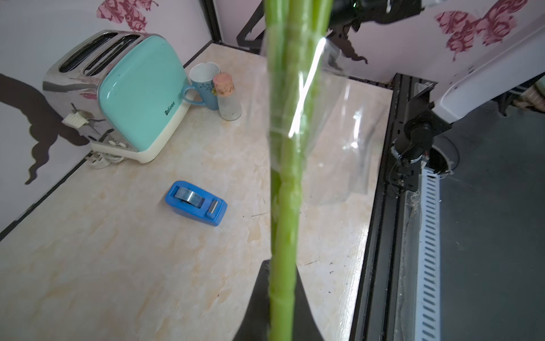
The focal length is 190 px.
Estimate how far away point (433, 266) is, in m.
0.363
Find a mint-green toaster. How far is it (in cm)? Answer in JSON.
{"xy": [112, 87], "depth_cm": 36.7}
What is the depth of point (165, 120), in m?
0.499
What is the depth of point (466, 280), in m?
0.352
